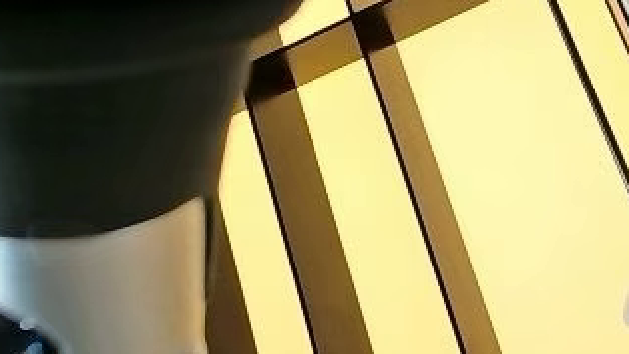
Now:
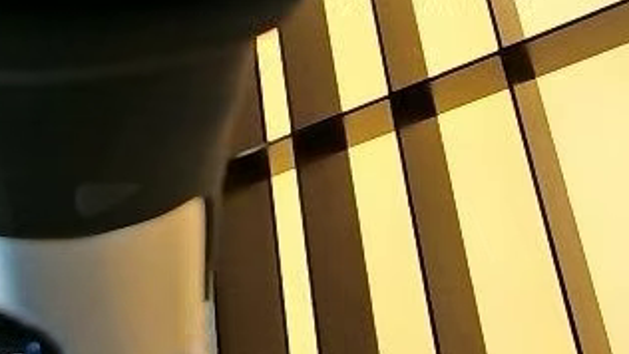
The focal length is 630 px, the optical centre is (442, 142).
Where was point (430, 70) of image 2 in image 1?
[284, 38]
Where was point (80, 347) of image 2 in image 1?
on the gripper
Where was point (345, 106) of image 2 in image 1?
hidden
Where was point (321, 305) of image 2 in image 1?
hidden
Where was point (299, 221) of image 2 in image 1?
hidden
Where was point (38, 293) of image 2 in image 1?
on the gripper
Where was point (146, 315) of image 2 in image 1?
on the gripper
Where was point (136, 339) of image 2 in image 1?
on the gripper
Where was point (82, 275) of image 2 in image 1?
on the gripper
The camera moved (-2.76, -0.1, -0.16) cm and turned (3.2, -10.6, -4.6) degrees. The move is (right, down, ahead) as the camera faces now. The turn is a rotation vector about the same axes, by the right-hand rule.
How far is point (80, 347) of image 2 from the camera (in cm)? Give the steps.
In image 1: it moves with the camera, so can't triangulate
Estimated depth ≈ 6.8 cm
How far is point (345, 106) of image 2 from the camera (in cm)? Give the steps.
In image 1: hidden, so can't triangulate
Estimated depth ≈ 99.4 cm
